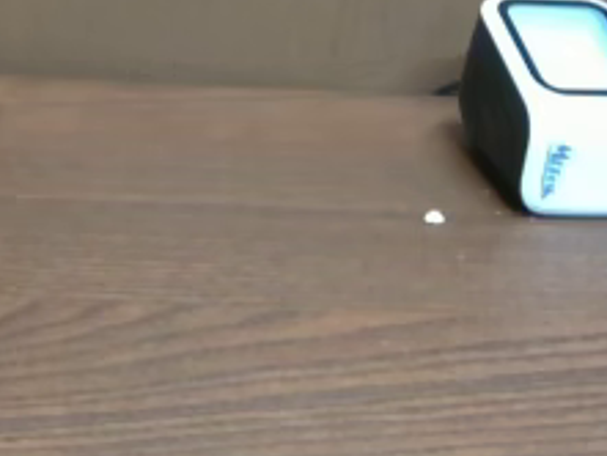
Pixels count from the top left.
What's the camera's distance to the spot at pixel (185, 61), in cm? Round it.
61
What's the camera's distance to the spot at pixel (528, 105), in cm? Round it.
50
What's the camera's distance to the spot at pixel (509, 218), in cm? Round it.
52
